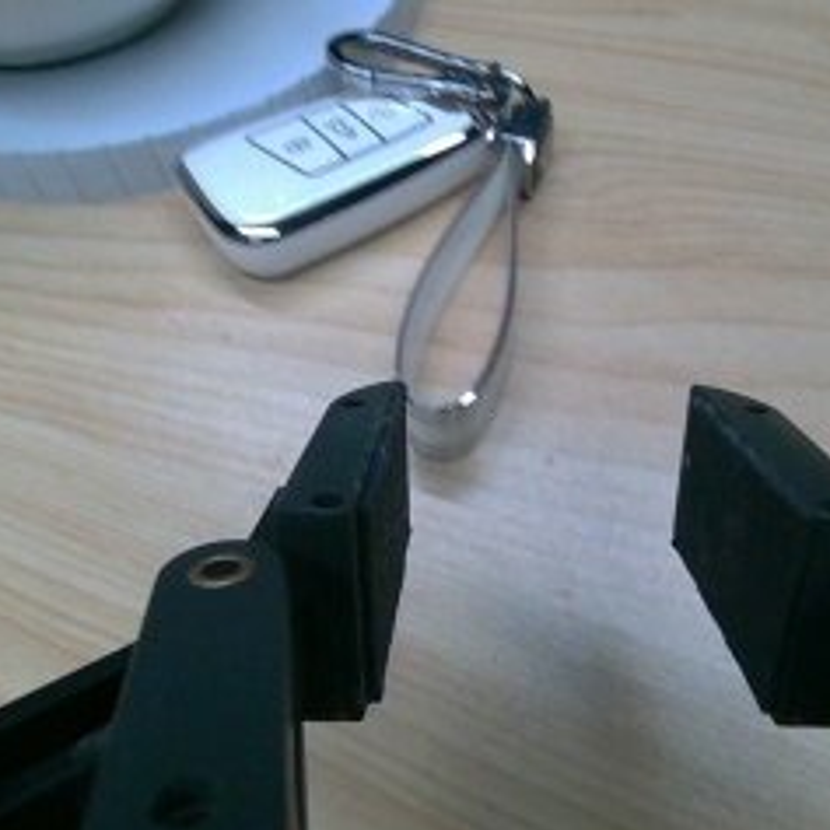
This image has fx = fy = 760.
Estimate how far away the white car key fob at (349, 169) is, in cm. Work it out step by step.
Physical size ≈ 6.5 cm
Edges: (203, 223), (476, 123)
Size in the image = sqrt((476 - 203)^2 + (223 - 123)^2) = 291 px
Distance from the camera = focal length * physical size / size in the image = 760 * 6.5 / 291 = 17.0 cm
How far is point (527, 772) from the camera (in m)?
0.120
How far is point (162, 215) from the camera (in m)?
0.182
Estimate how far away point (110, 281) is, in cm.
17.1
